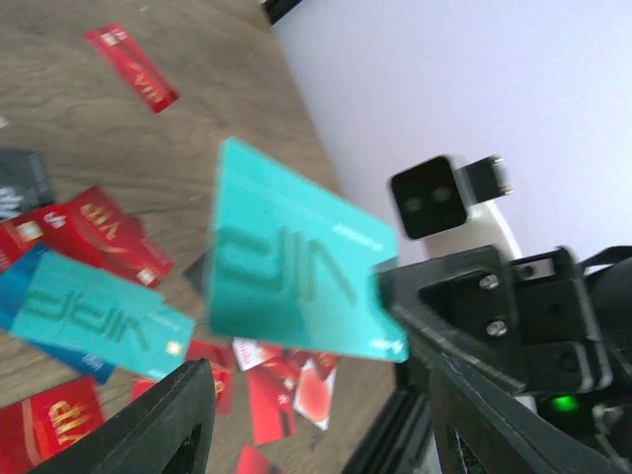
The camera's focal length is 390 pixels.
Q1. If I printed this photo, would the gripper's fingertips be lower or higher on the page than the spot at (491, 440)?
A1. higher

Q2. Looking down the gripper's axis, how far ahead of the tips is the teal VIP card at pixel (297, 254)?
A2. 2.9 cm

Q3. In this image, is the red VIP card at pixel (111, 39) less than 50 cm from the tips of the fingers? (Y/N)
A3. Y

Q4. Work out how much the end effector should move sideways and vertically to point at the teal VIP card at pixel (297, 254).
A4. 0.7 cm to the left, 2.0 cm up

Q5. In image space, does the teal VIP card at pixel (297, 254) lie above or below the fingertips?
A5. above

